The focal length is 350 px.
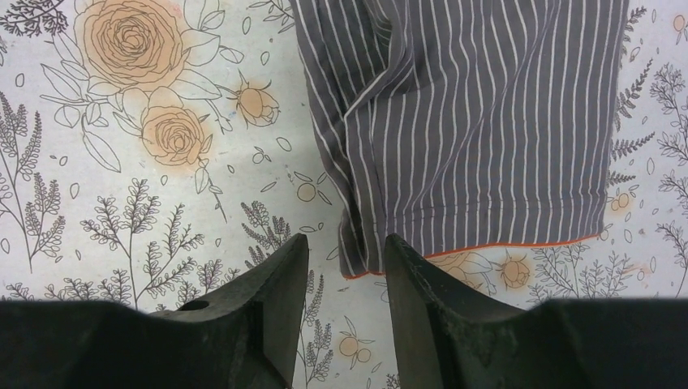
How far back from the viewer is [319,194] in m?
0.17

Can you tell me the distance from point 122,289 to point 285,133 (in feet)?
0.35

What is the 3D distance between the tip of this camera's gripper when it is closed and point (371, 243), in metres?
0.02

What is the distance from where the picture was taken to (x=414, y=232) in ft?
0.59

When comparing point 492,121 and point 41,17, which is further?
point 492,121

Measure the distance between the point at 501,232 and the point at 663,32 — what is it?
15.0cm

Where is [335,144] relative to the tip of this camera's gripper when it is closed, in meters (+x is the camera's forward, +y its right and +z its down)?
(0.016, -0.005, -0.044)

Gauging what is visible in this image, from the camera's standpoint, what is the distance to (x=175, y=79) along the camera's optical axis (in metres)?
0.15

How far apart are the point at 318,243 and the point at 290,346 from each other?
7.6cm

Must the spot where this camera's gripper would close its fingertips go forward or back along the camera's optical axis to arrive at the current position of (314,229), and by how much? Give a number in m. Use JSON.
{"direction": "forward", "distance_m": 0.028}

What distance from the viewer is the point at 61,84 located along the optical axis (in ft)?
0.47

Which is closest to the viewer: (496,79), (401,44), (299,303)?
(299,303)

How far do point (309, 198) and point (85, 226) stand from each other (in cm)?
10.1

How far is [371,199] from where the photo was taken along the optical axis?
0.17 metres

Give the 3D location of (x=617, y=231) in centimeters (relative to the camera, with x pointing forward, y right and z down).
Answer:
(21.9, 17.0, 2.1)

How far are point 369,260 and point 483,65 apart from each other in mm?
111

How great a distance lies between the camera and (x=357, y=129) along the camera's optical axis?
0.529ft

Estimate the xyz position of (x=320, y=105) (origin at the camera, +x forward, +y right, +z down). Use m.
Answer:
(0.165, -0.012, -0.044)

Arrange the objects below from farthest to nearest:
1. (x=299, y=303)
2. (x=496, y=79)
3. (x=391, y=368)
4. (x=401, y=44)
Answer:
(x=391, y=368), (x=496, y=79), (x=401, y=44), (x=299, y=303)

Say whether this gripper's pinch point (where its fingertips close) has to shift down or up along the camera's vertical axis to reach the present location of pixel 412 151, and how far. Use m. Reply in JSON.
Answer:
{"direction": "up", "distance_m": 0.041}

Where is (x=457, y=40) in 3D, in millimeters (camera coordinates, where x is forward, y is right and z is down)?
(168, 53, -76)

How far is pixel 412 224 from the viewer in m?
0.18

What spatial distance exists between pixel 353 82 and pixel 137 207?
0.11 m

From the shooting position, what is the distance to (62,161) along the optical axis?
0.15 meters

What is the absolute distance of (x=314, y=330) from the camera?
0.19 meters

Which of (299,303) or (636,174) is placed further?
(636,174)
